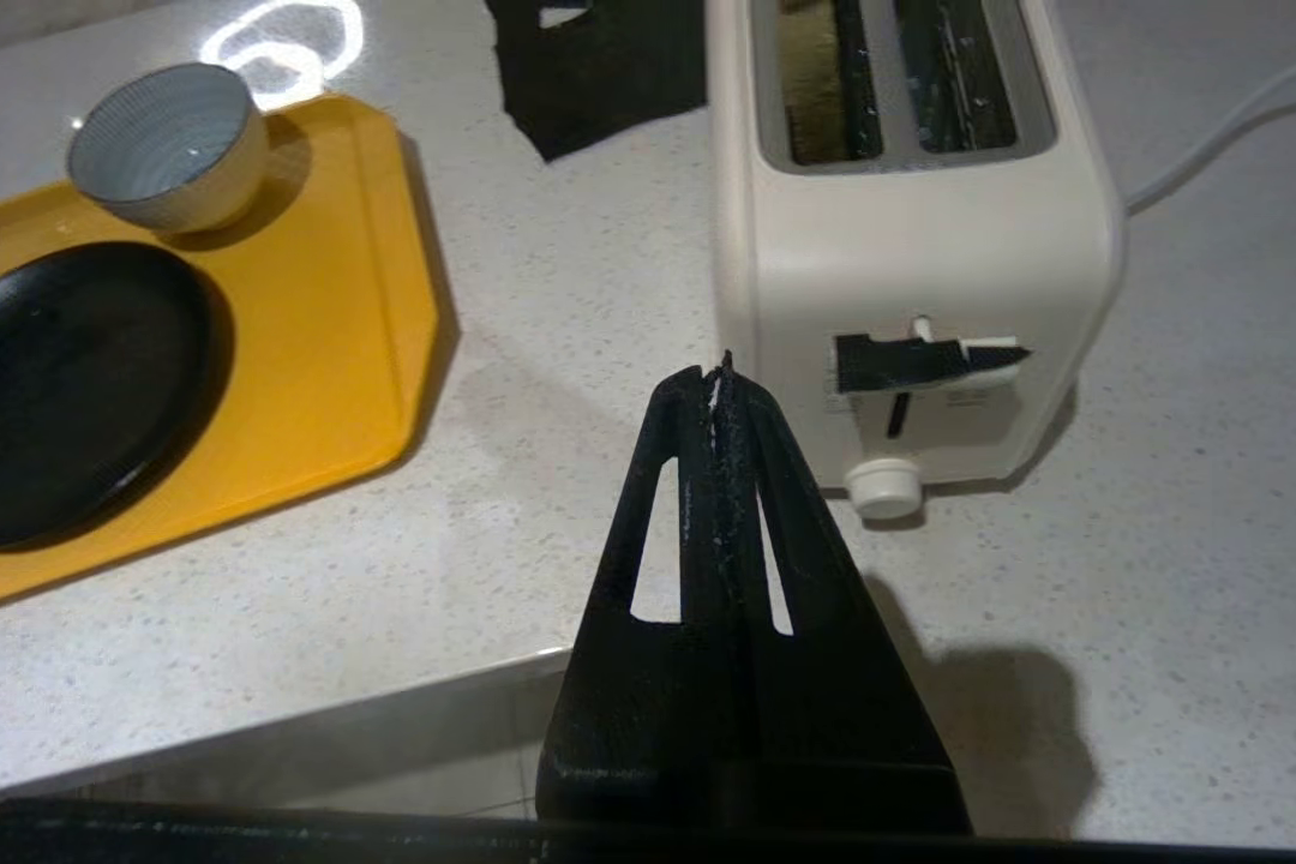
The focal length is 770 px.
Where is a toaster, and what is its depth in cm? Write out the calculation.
Location: (916, 250)
Edges: (715, 262), (1122, 247)
Apparent span = √((1122 − 715)² + (262 − 247)²) = 407 px
Actual span ≈ 12.3 cm
Depth = focal length × actual span ÷ apparent span = 770 × 12.3 ÷ 407 = 23.3 cm
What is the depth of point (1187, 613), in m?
0.329
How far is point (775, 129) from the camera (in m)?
0.265
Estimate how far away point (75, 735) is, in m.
0.369
